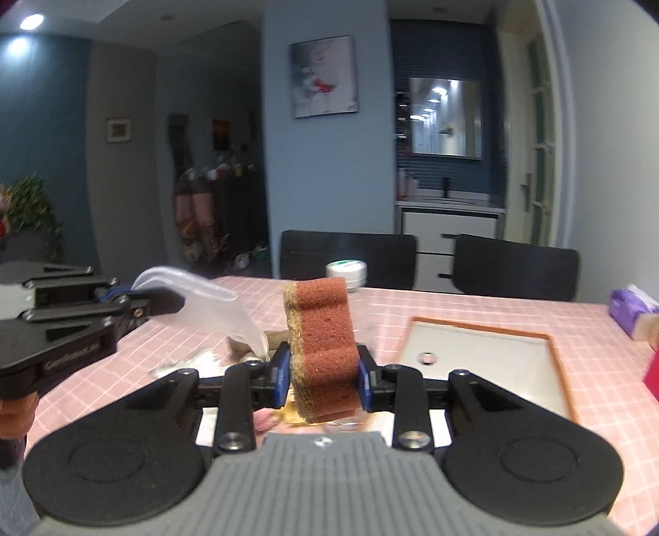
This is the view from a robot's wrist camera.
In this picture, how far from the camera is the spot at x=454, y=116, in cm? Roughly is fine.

217

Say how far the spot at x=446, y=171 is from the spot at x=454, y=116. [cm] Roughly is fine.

49

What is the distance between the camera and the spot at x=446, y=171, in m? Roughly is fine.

2.35

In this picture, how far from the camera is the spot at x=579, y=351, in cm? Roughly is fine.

46

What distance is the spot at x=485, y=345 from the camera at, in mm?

391

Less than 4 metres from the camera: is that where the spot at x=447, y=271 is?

yes

